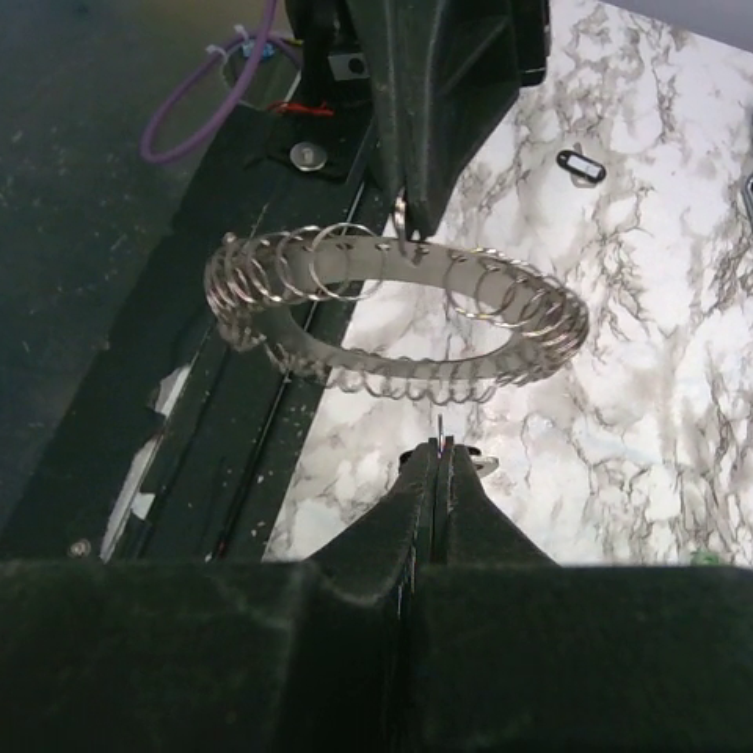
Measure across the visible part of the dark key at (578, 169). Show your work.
Actual span: about 4.5 cm
Opposite edges: (557, 157), (600, 181)
Span in pixels = sqrt((600 - 557)^2 + (181 - 157)^2) = 49 px
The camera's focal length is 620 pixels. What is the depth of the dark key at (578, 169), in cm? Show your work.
Depth = focal length * actual span / span in pixels = 620 * 4.5 / 49 = 56.9 cm
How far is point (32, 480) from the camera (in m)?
0.383
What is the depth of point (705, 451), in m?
0.477
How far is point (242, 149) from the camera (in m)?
0.509
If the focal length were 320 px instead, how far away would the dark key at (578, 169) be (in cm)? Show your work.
Depth = focal length * actual span / span in pixels = 320 * 4.5 / 49 = 29.4 cm
